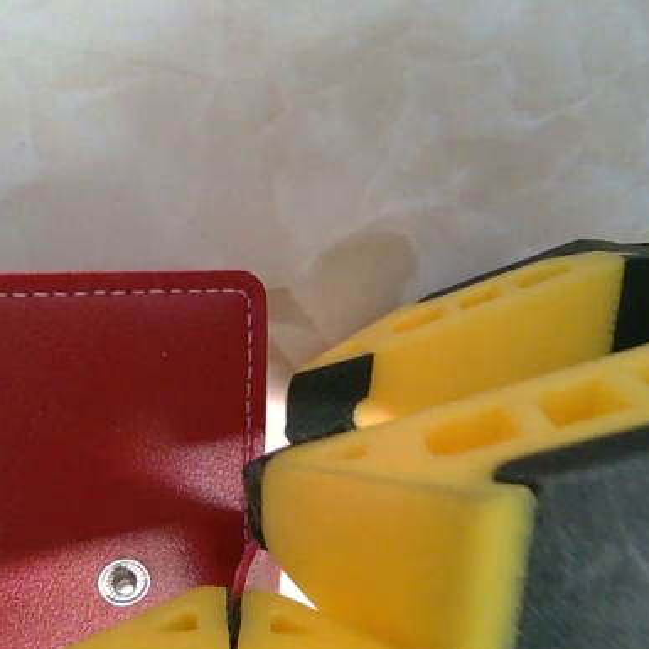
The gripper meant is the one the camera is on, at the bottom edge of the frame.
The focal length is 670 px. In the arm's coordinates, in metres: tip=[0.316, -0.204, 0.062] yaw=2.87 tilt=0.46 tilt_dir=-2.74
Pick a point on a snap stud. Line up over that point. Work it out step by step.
Snap stud: pixel (123, 580)
Spot straight below the gripper: (182, 551)
Offset right in the picture ≈ -0.010 m
Offset up in the picture ≈ -0.004 m
Picture right, in the arm's axes = (cos(yaw), sin(yaw)) = (cos(2.87), sin(2.87)) = (-0.963, 0.268)
Picture up, in the arm's axes = (-sin(yaw), cos(yaw)) = (-0.268, -0.963)
Move = offset right × picture right + offset up × picture up = -0.010 × (-0.963, 0.268) + (-0.004) × (-0.268, -0.963) = (0.011, 0.001) m
Target = tip + move = (0.316, -0.204) + (0.011, 0.001) = (0.327, -0.203) m
Length of the move = √(0.011² + 0.001²) = 0.011 m
Lined up already (within 0.02 m)? 0.011 < 0.02, so yes
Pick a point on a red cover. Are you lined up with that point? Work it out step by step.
Red cover: pixel (5, 445)
Spot straight below the gripper: (182, 551)
Offset right in the picture ≈ -0.029 m
Offset up in the picture ≈ 0.021 m
Picture right, in the arm's axes = (cos(yaw), sin(yaw)) = (cos(2.87), sin(2.87)) = (-0.963, 0.268)
Picture up, in the arm's axes = (-sin(yaw), cos(yaw)) = (-0.268, -0.963)
Move = offset right × picture right + offset up × picture up = -0.029 × (-0.963, 0.268) + 0.021 × (-0.268, -0.963) = (0.022, -0.028) m
Target = tip + move = (0.316, -0.204) + (0.022, -0.028) = (0.338, -0.232) m
Length of the move = √(0.022² + (-0.028)²) = 0.036 m
Lined up (within 0.02 m)? 0.036 ≥ 0.02, so no
